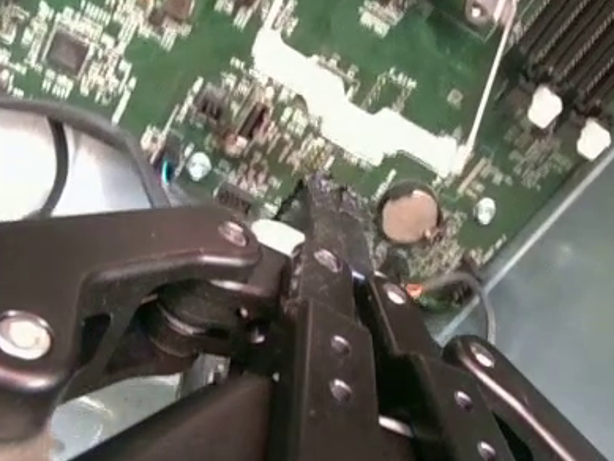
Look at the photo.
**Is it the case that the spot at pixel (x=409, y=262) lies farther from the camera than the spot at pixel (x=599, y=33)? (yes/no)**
yes

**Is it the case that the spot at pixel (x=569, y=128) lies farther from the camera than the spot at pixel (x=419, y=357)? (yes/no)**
yes

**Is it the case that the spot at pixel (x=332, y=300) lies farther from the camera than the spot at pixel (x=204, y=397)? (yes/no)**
yes

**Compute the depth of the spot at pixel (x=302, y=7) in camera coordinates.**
roughly 18.6 centimetres

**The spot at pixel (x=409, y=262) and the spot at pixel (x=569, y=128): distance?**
roughly 7.2 centimetres

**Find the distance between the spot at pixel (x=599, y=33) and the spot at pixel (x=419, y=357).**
roughly 13.9 centimetres

